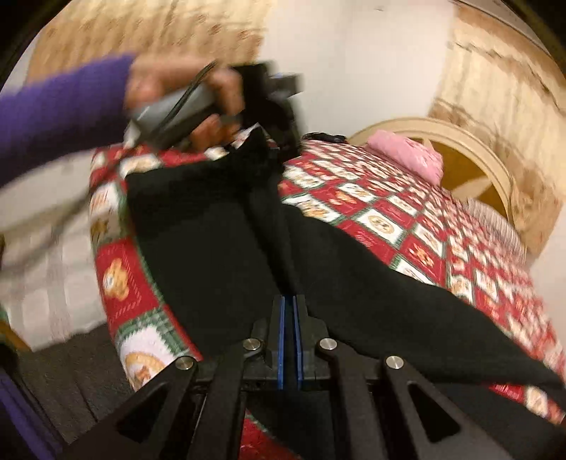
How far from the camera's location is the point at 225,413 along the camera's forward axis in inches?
1.76

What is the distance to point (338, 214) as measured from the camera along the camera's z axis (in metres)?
0.339

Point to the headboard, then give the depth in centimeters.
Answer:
(460, 149), 112.8 centimeters

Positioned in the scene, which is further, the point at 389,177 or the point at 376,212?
the point at 389,177

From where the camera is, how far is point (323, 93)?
1.770 meters

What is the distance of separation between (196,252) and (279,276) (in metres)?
0.077

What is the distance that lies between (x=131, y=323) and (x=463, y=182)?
74.33 inches

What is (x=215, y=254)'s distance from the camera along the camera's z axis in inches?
7.44

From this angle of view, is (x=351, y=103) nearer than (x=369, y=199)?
No

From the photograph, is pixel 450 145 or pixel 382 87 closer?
pixel 450 145

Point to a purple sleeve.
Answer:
(63, 106)

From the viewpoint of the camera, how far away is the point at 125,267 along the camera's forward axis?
0.152 meters

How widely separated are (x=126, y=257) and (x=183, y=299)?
0.075m

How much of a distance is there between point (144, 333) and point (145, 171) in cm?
26.2

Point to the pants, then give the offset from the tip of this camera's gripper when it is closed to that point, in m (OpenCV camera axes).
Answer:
[219, 255], offset (-0.059, -0.026, 0.060)

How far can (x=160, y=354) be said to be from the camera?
110 mm

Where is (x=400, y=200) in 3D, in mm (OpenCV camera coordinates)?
(303, -114, 504)

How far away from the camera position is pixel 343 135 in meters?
1.791

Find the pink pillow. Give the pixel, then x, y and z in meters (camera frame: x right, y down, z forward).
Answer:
(406, 156), at (0.779, -0.557, 1.154)

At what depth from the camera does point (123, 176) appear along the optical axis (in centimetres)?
27.3

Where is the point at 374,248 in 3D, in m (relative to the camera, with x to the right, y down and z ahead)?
(0.124, 0.006, 0.284)
